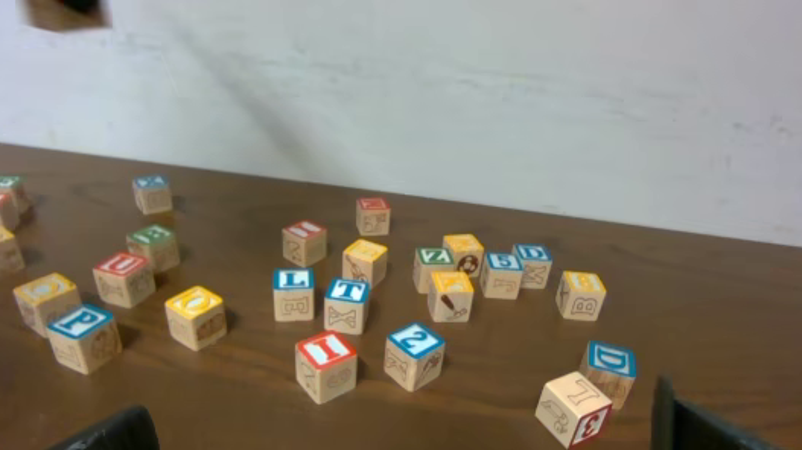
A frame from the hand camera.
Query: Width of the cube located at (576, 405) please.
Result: Maybe 4.4 centimetres.
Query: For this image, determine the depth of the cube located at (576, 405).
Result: 29.8 centimetres or so.
